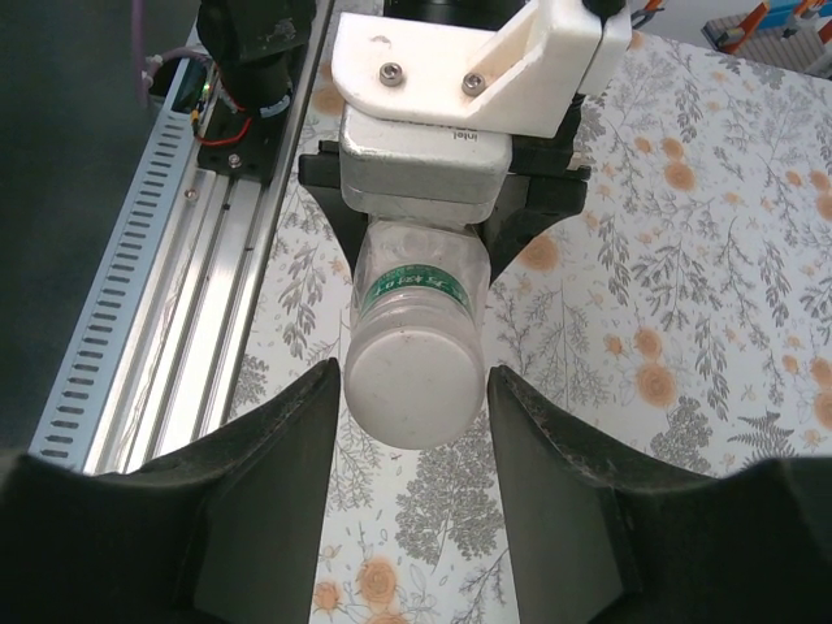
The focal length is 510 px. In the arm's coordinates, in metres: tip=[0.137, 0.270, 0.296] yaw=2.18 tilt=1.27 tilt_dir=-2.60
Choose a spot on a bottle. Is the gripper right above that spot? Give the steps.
Bottle: at (414, 325)
Going straight down, the gripper lands at: (412, 375)
Error right in the picture: about -0.002 m
Error up in the picture: about 0.009 m
Picture right, in the arm's axes = (cos(yaw), sin(yaw)) = (cos(2.18), sin(2.18)) = (-0.572, 0.820)
Picture up, in the arm's axes = (-sin(yaw), cos(yaw)) = (-0.820, -0.572)
Move = error right * picture right + error up * picture up = -0.002 * (-0.572, 0.820) + 0.009 * (-0.820, -0.572) = (-0.006, -0.007) m
Goal = tip + move = (0.137, 0.270) + (-0.006, -0.007) = (0.131, 0.263) m
Length of the move = sqrt((-0.006)^2 + (-0.007)^2) = 0.009 m
Lined up (within 0.02 m)? 0.009 < 0.02, so yes
